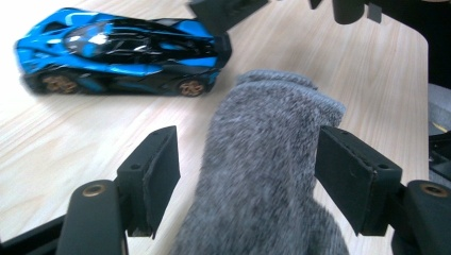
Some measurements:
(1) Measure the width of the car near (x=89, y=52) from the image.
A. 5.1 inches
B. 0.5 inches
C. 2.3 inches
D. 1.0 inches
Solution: C
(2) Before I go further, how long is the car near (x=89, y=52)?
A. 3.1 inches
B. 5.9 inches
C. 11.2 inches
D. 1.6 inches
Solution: B
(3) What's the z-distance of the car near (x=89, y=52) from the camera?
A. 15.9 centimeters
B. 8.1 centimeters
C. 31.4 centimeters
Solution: A
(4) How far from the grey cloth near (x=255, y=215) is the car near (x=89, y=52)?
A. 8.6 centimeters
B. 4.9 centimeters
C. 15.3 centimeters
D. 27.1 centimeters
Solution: C
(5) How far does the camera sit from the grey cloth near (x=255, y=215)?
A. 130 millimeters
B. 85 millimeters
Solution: A
